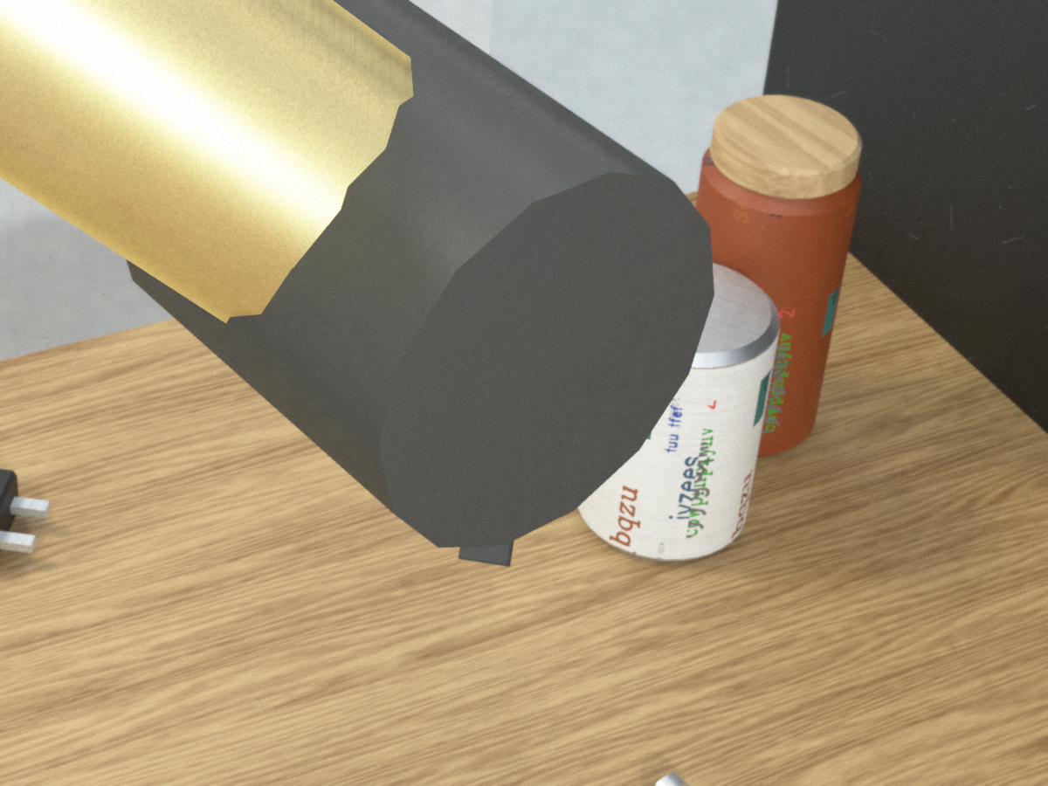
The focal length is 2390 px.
### Length of the straight line joining the jar located at (785, 235) and the spot at (671, 487)?
Close to 5 inches.

### what depth is the spot at (821, 189) at
It's 39 inches away.

### distance camera the jar located at (785, 235)
The jar located at (785, 235) sits about 39 inches away.

### Depth of the spot at (398, 389) from the viewer?
About 17 inches from the camera.

